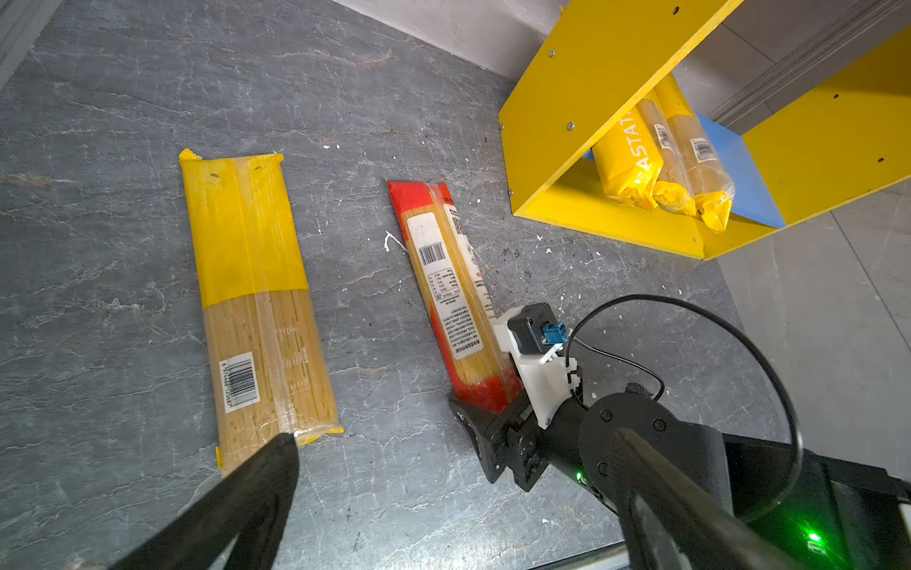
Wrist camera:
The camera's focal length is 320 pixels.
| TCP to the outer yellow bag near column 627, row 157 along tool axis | 0.293 meters |
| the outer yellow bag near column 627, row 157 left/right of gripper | right |
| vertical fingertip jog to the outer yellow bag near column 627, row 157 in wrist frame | up by 0.035 meters |
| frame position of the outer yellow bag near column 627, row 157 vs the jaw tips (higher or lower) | higher |
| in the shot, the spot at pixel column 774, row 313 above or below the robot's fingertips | above |
